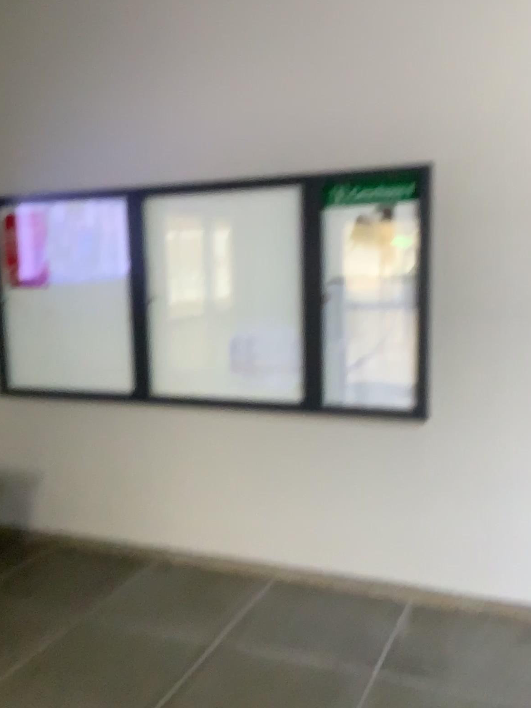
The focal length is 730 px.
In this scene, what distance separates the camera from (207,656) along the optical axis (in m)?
2.93

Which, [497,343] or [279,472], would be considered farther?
[279,472]

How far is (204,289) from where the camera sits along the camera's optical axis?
3.73 meters

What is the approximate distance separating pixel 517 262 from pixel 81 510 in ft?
8.91

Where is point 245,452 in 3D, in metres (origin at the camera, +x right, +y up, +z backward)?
(-0.10, -0.51, -3.77)

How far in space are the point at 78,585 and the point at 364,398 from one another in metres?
1.68

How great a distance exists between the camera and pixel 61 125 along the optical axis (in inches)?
156

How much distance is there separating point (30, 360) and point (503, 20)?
118 inches

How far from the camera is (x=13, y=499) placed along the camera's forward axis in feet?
14.1

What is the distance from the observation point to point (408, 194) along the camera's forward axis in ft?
10.7

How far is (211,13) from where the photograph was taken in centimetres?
354

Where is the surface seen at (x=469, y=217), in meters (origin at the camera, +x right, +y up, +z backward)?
(0.88, 0.59, -3.18)

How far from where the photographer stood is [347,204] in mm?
3377

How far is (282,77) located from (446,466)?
195 centimetres

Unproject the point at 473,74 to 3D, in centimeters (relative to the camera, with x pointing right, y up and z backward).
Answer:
(87, 117, -309)

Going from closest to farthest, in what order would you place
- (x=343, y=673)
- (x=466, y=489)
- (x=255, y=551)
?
(x=343, y=673) → (x=466, y=489) → (x=255, y=551)

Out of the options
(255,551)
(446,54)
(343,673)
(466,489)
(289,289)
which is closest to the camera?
(343,673)

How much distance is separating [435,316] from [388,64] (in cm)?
112

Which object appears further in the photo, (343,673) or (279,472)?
(279,472)

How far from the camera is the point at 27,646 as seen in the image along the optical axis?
3033 mm

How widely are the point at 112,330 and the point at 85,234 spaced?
54 centimetres

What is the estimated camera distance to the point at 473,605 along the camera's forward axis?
10.8 feet

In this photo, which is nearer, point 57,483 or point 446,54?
point 446,54
